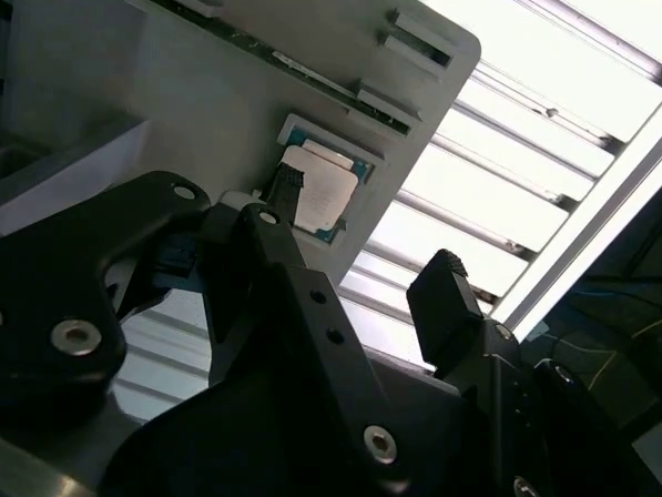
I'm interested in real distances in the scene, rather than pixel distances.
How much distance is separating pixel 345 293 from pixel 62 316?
0.798ft

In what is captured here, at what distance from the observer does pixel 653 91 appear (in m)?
0.232

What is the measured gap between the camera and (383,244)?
0.926 ft

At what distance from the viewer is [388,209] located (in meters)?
0.269

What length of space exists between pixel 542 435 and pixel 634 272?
1.364m

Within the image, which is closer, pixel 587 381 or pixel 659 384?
pixel 659 384

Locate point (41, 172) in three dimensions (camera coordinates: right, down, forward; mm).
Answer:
(-111, -29, 168)

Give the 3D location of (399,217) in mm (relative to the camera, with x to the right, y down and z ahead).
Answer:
(43, -19, 272)

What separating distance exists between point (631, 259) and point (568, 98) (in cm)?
116.5

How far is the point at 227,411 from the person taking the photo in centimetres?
6.8

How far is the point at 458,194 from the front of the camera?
264mm

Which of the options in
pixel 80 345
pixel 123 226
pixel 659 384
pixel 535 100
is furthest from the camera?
pixel 659 384

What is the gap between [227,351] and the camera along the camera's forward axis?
0.327ft

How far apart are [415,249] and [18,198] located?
210 mm

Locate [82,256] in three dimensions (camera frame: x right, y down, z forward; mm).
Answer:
(-43, 1, 76)

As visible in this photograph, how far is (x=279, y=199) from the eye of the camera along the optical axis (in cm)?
13.4

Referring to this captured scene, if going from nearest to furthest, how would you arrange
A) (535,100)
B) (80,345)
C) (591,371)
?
(80,345) < (535,100) < (591,371)

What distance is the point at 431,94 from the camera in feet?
0.754

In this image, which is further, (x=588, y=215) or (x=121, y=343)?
(x=588, y=215)

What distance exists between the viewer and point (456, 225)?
275mm

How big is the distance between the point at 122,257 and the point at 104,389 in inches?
1.12

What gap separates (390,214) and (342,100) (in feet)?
0.275

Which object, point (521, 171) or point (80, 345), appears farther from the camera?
point (521, 171)
